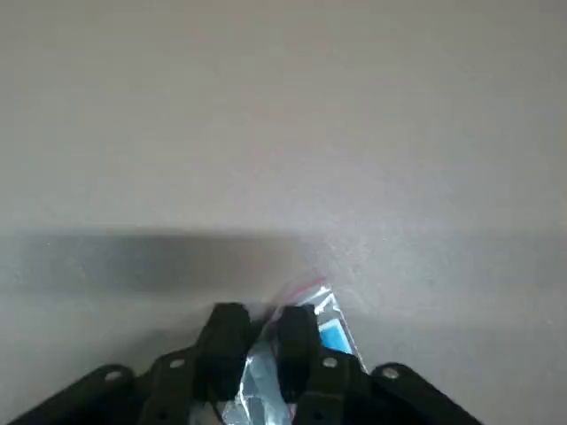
Depth reading at pixel 347,278? Answer: 17.5 cm
Depth reading at pixel 424,195? Answer: 18.4 cm
How far back from the lens is pixel 477,171? Answer: 18.8 cm
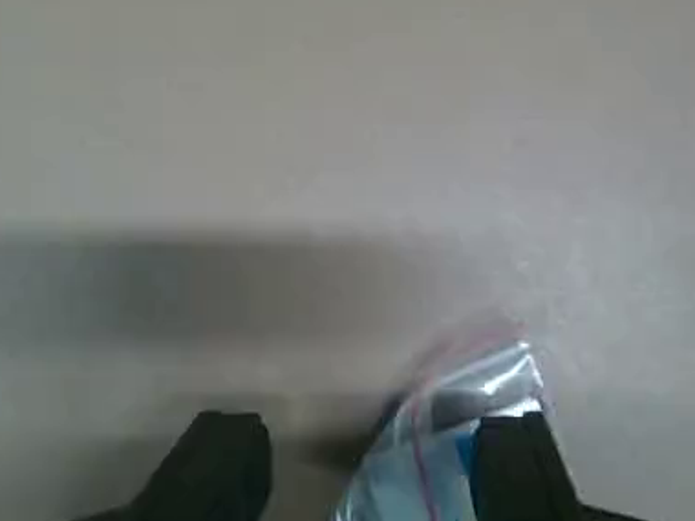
Depth reading at pixel 249,119? Answer: 20.0 cm
Depth reading at pixel 117,461? Answer: 19.8 cm
How far back from the lens is pixel 169,136? Answer: 20.0 cm
